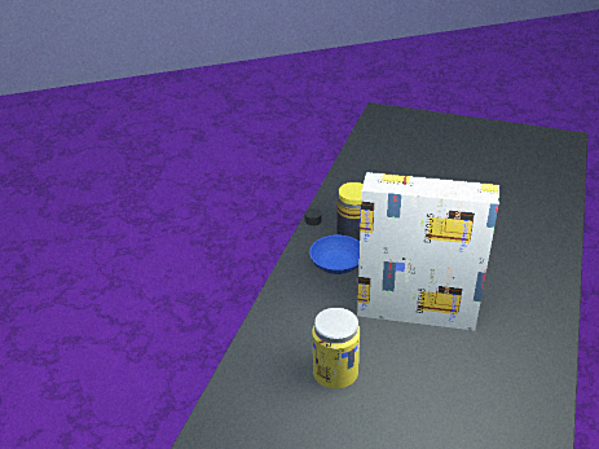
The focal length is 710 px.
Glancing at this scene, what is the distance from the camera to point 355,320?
1.085m

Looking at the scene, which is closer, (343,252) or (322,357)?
(322,357)

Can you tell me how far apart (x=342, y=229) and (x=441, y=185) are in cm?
33.9

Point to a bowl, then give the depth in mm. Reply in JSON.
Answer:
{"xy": [335, 254], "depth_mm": 1402}

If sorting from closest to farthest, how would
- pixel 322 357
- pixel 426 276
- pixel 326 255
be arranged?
pixel 322 357, pixel 426 276, pixel 326 255

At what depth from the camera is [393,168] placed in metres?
1.661

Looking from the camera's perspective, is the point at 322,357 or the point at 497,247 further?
the point at 497,247

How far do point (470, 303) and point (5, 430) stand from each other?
4.655 ft

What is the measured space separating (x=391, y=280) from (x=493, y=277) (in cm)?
25.9

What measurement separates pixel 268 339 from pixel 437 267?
12.52 inches

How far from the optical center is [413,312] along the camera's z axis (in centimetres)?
122.8

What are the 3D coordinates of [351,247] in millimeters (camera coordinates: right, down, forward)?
(104, 46, 1400)

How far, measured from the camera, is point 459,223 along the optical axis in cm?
109.8

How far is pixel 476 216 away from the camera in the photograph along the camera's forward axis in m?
1.085

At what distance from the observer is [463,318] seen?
3.978 feet

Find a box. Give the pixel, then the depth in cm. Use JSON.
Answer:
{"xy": [424, 249], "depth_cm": 114.2}

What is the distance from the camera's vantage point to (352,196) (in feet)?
4.475

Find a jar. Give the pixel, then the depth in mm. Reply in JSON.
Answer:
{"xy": [335, 348], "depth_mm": 1065}

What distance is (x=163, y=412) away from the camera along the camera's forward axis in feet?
6.559

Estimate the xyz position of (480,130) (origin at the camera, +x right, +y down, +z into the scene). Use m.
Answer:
(0.464, -0.242, 1.802)
